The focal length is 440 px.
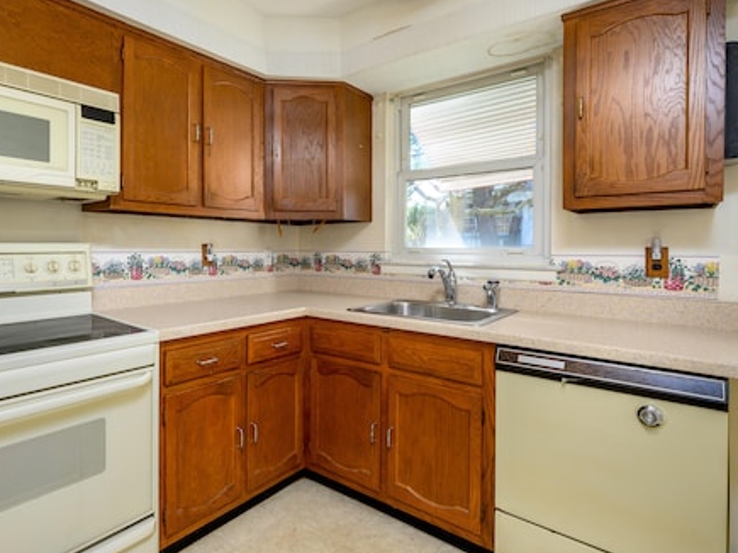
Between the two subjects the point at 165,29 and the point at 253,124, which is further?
the point at 253,124

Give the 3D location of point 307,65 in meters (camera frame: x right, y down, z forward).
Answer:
(-0.35, -1.17, 2.32)

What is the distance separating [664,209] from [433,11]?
4.23 ft

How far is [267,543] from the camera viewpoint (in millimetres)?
1783

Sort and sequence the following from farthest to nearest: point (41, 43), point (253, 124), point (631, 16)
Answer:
point (253, 124) > point (631, 16) > point (41, 43)

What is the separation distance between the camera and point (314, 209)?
2417 millimetres

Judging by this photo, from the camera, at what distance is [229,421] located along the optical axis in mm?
1819

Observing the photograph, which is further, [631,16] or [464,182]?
[464,182]

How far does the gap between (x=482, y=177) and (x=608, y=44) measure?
824 millimetres

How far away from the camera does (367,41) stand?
224cm

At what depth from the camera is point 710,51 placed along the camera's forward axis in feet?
5.30

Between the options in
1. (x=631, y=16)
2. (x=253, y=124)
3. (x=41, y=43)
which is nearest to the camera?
(x=41, y=43)

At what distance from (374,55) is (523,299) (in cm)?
143

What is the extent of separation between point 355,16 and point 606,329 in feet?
6.27

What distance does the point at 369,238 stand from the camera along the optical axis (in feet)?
8.92

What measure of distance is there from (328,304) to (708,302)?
1525mm

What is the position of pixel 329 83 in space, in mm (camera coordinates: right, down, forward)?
(-231, -1082, 2383)

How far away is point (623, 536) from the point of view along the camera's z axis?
1537mm

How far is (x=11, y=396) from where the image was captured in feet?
3.58

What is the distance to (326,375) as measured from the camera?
211 cm

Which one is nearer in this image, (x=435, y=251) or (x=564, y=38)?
(x=564, y=38)

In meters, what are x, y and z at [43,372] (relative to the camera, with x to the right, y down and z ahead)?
(-0.94, 0.28, 1.15)

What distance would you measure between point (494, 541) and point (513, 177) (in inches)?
63.8
